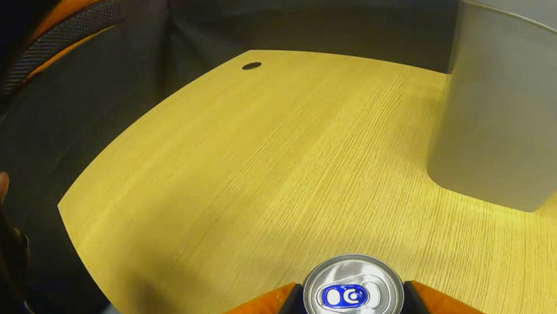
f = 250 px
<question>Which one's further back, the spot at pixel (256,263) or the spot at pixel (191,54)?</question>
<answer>The spot at pixel (191,54)</answer>
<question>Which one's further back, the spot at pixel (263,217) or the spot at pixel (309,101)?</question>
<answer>The spot at pixel (309,101)</answer>
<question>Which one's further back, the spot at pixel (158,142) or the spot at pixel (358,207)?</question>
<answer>The spot at pixel (158,142)</answer>
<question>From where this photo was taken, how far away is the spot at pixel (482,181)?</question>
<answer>20.8 cm</answer>
